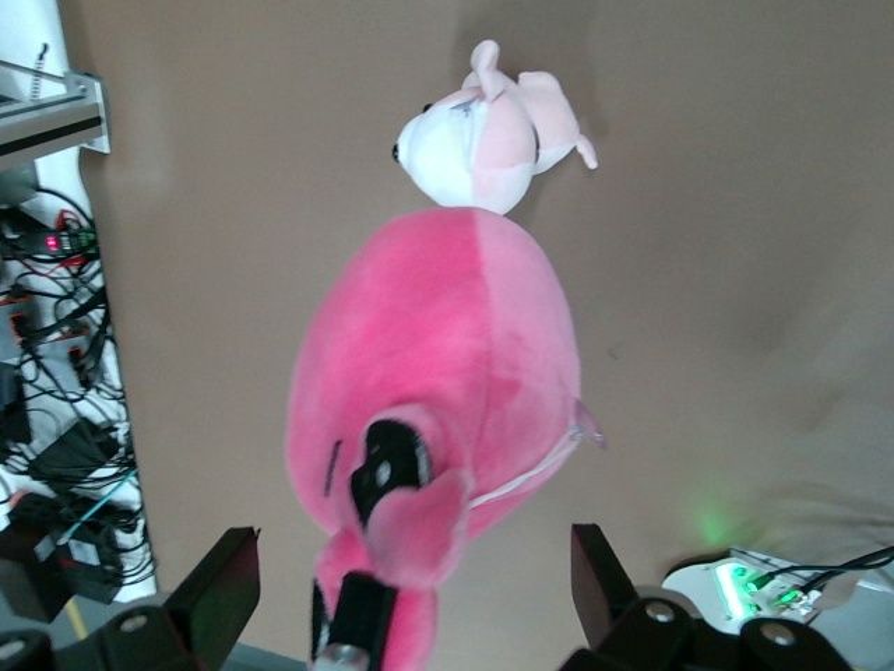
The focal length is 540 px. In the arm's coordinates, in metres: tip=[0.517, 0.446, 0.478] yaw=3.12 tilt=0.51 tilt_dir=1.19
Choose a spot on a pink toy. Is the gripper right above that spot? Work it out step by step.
Pink toy: at (472, 150)
Where the gripper would land: (426, 491)
Offset right in the image ≈ -0.028 m, ignoring height (the point only appears right of the landing spot because of the viewpoint)
Offset up in the image ≈ 0.029 m
Image right, in the arm's axes = (cos(yaw), sin(yaw)) = (cos(3.12), sin(3.12)) = (-1.000, 0.022)
Image up, in the arm's axes = (-sin(yaw), cos(yaw)) = (-0.022, -1.000)
Move = offset right * image right + offset up * image up = -0.028 * (-1.000, 0.022) + 0.029 * (-0.022, -1.000) = (0.027, -0.030) m
Goal = tip + move = (0.517, 0.446) + (0.027, -0.030) = (0.544, 0.416) m
Distance to move = sqrt(0.027^2 + (-0.030)^2) = 0.040 m
Lined up (within 0.02 m)? 0.040 >= 0.02, so no
